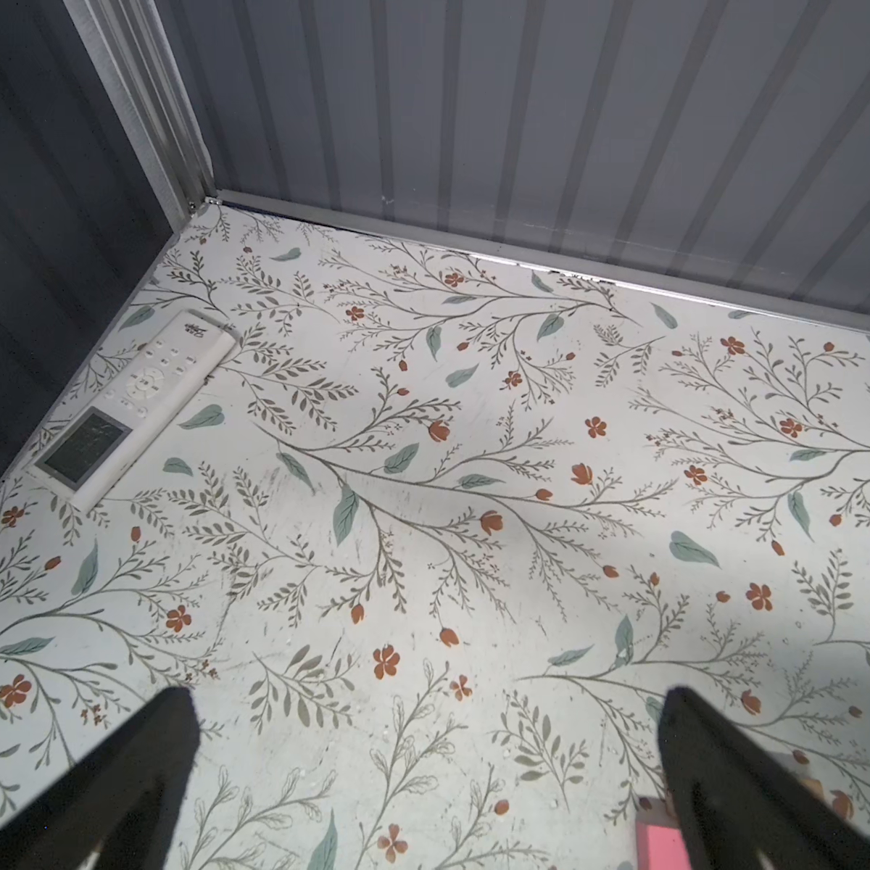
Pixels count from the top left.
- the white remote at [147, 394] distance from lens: 35.0 cm
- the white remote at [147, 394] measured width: 5.3 cm
